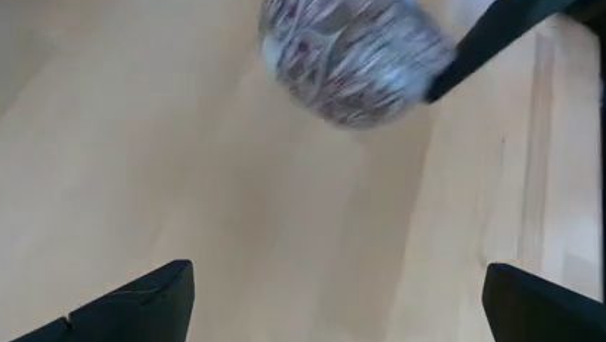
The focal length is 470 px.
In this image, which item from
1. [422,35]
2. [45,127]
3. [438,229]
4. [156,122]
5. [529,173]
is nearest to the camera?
[422,35]

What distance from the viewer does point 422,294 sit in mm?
297

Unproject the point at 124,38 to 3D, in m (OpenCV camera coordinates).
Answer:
(-0.104, -0.077, 0.275)

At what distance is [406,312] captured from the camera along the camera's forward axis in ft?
0.940

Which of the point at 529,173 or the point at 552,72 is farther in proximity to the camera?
the point at 552,72

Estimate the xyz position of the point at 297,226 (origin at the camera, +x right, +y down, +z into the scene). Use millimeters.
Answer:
(-4, 33, 277)

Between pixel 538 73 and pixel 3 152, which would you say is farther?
pixel 538 73

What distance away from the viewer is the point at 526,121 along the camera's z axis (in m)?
0.422

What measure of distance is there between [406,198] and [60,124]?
0.709ft

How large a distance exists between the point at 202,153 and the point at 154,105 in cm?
3.8

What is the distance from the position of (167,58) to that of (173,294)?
22.0cm

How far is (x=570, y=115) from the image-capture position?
45.9 cm

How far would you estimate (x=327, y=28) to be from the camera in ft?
0.453

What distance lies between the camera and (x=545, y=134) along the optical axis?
1.403 ft

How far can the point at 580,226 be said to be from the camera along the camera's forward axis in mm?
399

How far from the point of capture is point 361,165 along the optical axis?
317 mm

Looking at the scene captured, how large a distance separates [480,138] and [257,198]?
207 mm

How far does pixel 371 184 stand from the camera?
12.37 inches

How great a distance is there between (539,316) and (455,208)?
0.264m

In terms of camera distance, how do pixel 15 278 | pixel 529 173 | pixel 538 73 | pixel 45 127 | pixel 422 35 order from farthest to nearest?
pixel 538 73 > pixel 529 173 > pixel 45 127 > pixel 15 278 > pixel 422 35

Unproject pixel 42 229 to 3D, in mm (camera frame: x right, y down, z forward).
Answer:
(-122, 27, 215)

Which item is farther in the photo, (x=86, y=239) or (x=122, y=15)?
(x=122, y=15)

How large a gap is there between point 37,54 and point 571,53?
50.2 cm
